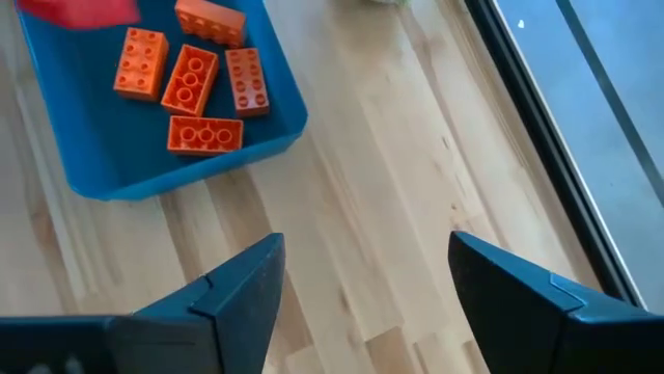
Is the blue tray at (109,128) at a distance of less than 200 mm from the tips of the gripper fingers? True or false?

false

